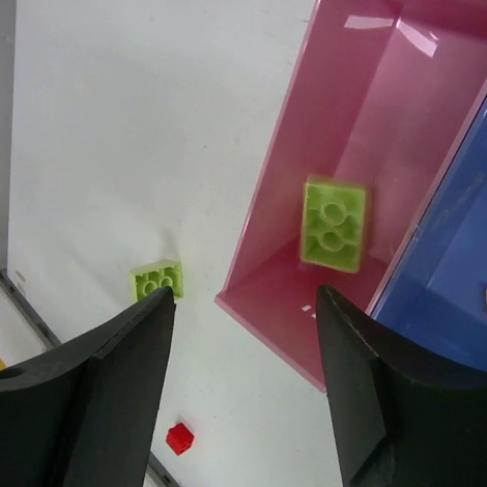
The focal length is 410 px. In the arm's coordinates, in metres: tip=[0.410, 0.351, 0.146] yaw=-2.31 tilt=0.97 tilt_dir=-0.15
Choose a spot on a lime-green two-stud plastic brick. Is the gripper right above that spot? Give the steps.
Lime-green two-stud plastic brick: pixel (334, 209)
Spot straight below the gripper: (354, 261)
Offset right in the picture ≈ -0.010 m
Offset up in the picture ≈ 0.027 m
Picture right, in the arm's axes = (cos(yaw), sin(yaw)) = (cos(-2.31), sin(-2.31)) = (-0.674, -0.739)
Picture up, in the arm's axes = (-sin(yaw), cos(yaw)) = (0.739, -0.674)
Move = offset right × picture right + offset up × picture up = -0.010 × (-0.674, -0.739) + 0.027 × (0.739, -0.674) = (0.027, -0.011) m
Goal = tip + move = (0.410, 0.351) + (0.027, -0.011) = (0.437, 0.340) m
Length of the move = √(0.027² + (-0.011)²) = 0.029 m
Lined up (within 0.02 m)? 0.029 ≥ 0.02, so no
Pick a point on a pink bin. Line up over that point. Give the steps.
Pink bin: pixel (396, 69)
Spot straight below the gripper: (354, 261)
Offset right in the picture ≈ 0.015 m
Offset up in the picture ≈ 0.098 m
Picture right, in the arm's axes = (cos(yaw), sin(yaw)) = (cos(-2.31), sin(-2.31)) = (-0.674, -0.739)
Picture up, in the arm's axes = (-sin(yaw), cos(yaw)) = (0.739, -0.674)
Move = offset right × picture right + offset up × picture up = 0.015 × (-0.674, -0.739) + 0.098 × (0.739, -0.674) = (0.062, -0.077) m
Goal = tip + move = (0.410, 0.351) + (0.062, -0.077) = (0.472, 0.274) m
Length of the move = √(0.062² + (-0.077)²) = 0.099 m
Lined up before moving (within 0.02 m)? 0.099 ≥ 0.02, so no
